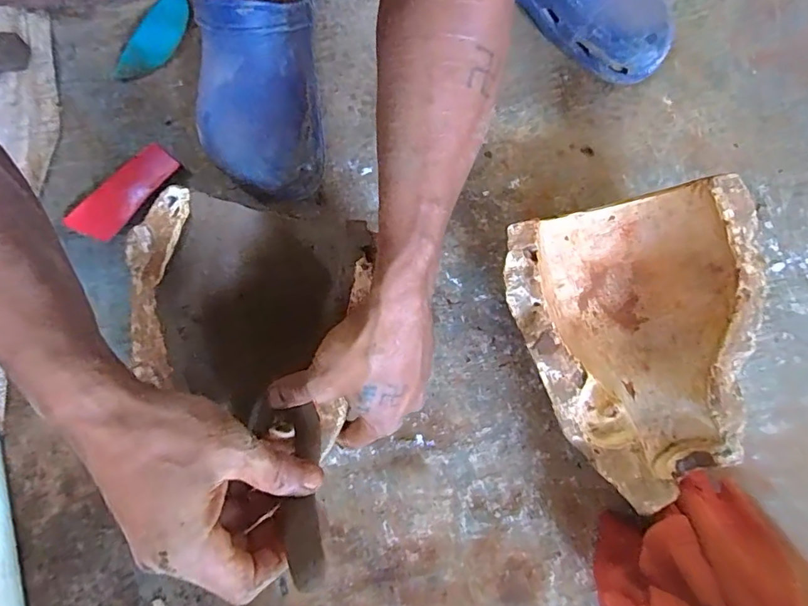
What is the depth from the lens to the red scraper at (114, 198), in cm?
46.8
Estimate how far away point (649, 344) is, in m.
0.35
